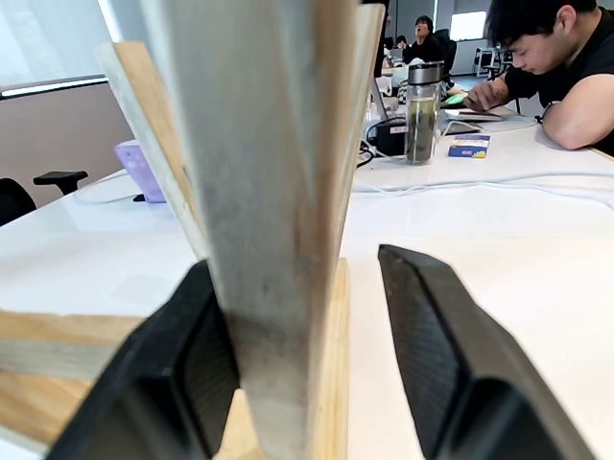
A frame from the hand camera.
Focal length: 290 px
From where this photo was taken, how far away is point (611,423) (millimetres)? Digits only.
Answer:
178
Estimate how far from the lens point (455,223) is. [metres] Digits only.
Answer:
0.406
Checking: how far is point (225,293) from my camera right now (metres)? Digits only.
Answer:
0.062
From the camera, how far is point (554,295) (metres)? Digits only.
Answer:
0.275
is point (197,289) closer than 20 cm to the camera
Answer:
Yes.
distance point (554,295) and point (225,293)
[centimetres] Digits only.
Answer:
32.8
